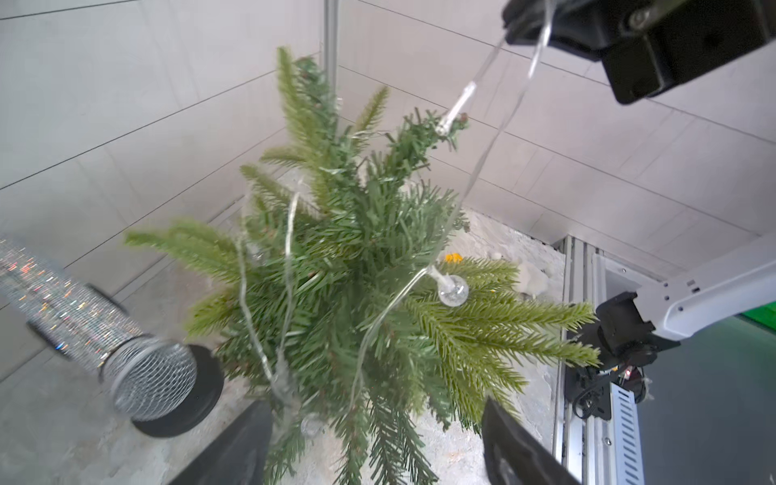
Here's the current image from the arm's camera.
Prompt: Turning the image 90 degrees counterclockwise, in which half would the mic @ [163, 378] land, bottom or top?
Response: Bottom.

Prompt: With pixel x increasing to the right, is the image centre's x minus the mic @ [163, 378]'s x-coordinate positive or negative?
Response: Positive.

